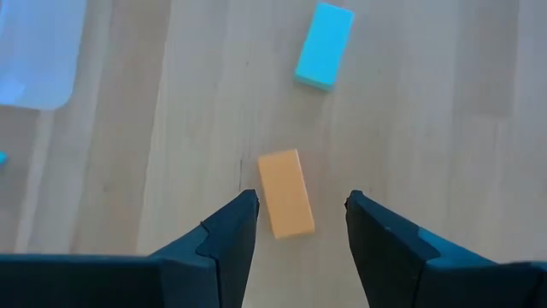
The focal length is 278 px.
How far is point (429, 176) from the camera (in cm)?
21.6
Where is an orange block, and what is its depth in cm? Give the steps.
Pixel: (285, 194)
Edge pixels: (276, 153), (295, 235)
Size in pixels = sqrt((295 - 276)^2 + (235 - 153)^2) = 84 px
Physical size: about 6.3 cm
Distance = focal length * physical size / size in pixels = 278 * 6.3 / 84 = 20.8 cm
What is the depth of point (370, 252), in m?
0.082
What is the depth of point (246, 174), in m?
0.218
